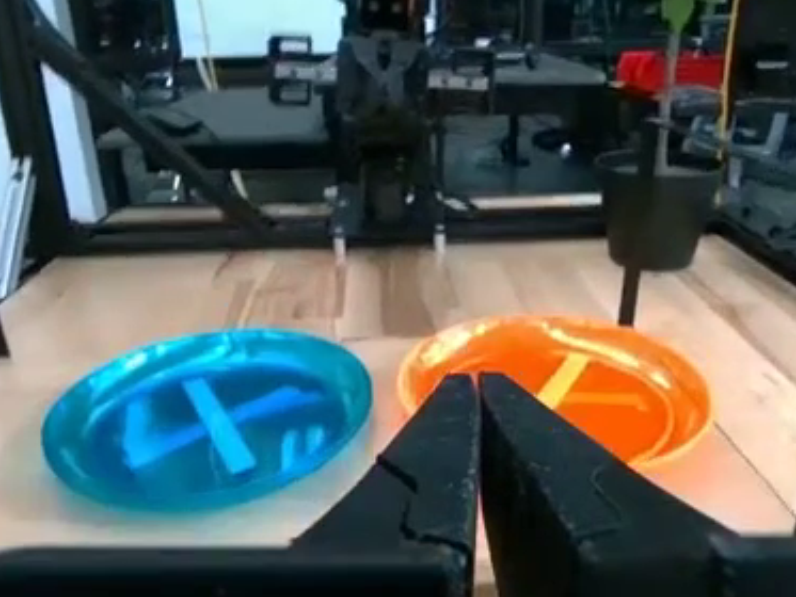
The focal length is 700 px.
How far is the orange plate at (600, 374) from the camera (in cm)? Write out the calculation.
True size ≈ 15.3 cm
Opposite edges: (416, 345), (709, 415)
Apparent size = √((709 − 416)² + (415 − 345)²) = 301 px
Depth = focal length × true size / apparent size = 700 × 15.3 / 301 = 35.6 cm
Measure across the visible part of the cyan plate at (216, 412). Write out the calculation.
True size ≈ 15.0 cm
Opposite edges: (43, 448), (370, 394)
Apparent size = √((370 − 43)² + (448 − 394)²) = 331 px
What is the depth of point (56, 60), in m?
0.67
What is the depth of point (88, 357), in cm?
52.1
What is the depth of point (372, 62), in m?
0.52
